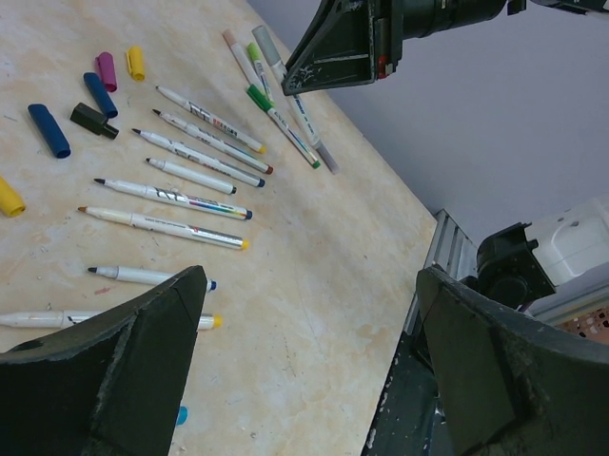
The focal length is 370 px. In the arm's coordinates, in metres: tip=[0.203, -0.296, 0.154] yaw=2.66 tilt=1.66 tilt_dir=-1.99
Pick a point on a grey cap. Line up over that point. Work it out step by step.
Grey cap: at (261, 33)
Going straight down, the gripper lands at: (173, 392)
Gap right in the picture ≈ -0.048 m, ignoring height (the point only appears right of the landing spot because of the viewpoint)
Gap up in the picture ≈ 0.238 m
Picture right, in the arm's axes = (cos(yaw), sin(yaw)) = (cos(2.66), sin(2.66)) = (-0.886, 0.463)
Picture up, in the arm's axes = (-sin(yaw), cos(yaw)) = (-0.463, -0.886)
Move = gap right × picture right + gap up × picture up = -0.048 × (-0.886, 0.463) + 0.238 × (-0.463, -0.886) = (-0.068, -0.233) m
Target = tip + move = (0.203, -0.296) + (-0.068, -0.233) = (0.135, -0.529) m
Length of the move = √((-0.068)² + (-0.233)²) = 0.243 m
Lined up already (within 0.02 m)? 0.243 ≥ 0.02, so no
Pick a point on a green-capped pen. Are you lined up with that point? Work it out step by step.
Green-capped pen: at (254, 94)
Going straight down, the gripper lands at: (173, 392)
Gap right in the picture ≈ -0.007 m, ignoring height (the point only appears right of the landing spot because of the viewpoint)
Gap up in the picture ≈ 0.382 m
Picture right, in the arm's axes = (cos(yaw), sin(yaw)) = (cos(2.66), sin(2.66)) = (-0.886, 0.463)
Picture up, in the arm's axes = (-sin(yaw), cos(yaw)) = (-0.463, -0.886)
Move = gap right × picture right + gap up × picture up = -0.007 × (-0.886, 0.463) + 0.382 × (-0.463, -0.886) = (-0.171, -0.342) m
Target = tip + move = (0.203, -0.296) + (-0.171, -0.342) = (0.032, -0.638) m
Length of the move = √((-0.171)² + (-0.342)²) = 0.382 m
Lined up (within 0.02 m)? 0.382 ≥ 0.02, so no
